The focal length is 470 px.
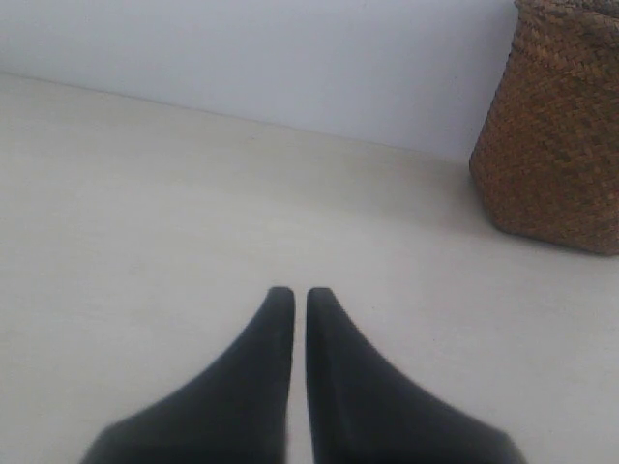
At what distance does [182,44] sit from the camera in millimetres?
637

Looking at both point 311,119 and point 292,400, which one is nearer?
point 292,400

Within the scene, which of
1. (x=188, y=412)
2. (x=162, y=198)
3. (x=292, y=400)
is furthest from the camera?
(x=162, y=198)

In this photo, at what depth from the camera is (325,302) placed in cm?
10.2

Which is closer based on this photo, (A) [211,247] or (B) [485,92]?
(A) [211,247]

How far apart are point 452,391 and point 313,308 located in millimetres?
283

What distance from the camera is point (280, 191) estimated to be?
53.5 centimetres

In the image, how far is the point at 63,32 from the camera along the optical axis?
640 millimetres

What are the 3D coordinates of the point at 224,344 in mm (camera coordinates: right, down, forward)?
(-59, 96, 343)

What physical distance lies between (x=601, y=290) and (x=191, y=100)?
1.811 ft

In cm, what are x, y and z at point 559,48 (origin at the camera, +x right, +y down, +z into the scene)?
(22.8, -14.7, 43.6)

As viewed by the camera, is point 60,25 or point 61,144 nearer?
point 61,144

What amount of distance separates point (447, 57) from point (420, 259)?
0.965 feet

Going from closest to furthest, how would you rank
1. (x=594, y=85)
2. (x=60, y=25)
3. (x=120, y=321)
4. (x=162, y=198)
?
(x=120, y=321) → (x=594, y=85) → (x=162, y=198) → (x=60, y=25)

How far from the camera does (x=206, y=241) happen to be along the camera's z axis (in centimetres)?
43.9

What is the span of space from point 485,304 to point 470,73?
1.095ft

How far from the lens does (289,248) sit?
1.472 ft

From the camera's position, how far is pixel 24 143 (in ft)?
1.739

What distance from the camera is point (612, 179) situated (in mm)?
456

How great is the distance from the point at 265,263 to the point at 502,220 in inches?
11.00

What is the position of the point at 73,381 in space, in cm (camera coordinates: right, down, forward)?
(-14.7, 10.7, 30.0)

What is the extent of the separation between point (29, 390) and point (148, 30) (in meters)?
0.485

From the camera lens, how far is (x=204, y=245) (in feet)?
1.422
